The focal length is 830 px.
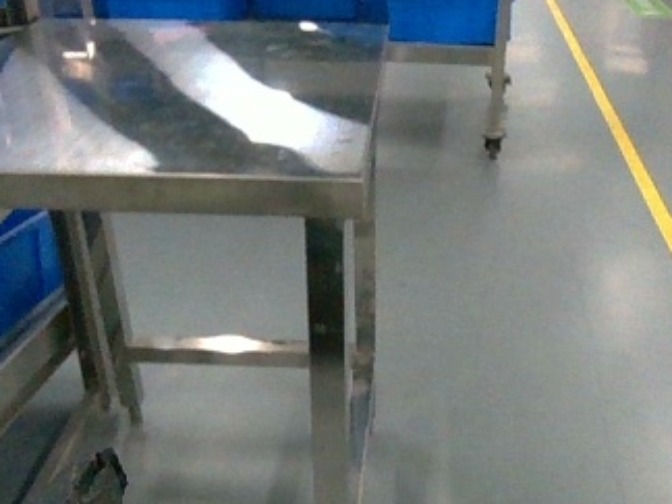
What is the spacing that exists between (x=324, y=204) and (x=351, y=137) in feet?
0.397

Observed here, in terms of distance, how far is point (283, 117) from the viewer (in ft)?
2.952

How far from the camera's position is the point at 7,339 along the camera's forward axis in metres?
1.464

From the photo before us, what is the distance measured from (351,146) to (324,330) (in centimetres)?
18.3

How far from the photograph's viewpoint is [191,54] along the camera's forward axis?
1.143 meters

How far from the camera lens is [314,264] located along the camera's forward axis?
78.8 cm

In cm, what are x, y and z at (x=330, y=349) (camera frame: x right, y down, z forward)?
(-0.5, 9.8, 83.1)

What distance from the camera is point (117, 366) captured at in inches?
62.22

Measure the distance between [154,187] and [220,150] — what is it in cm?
8.7

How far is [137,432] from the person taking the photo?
5.408 feet

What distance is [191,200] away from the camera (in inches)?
29.80

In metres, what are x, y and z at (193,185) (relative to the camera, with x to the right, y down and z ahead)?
(-0.126, -0.058, 0.753)

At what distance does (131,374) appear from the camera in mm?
1602

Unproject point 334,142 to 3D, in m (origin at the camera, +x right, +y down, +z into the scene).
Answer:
(-0.001, -0.108, 0.830)

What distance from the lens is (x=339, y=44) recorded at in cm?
118.7
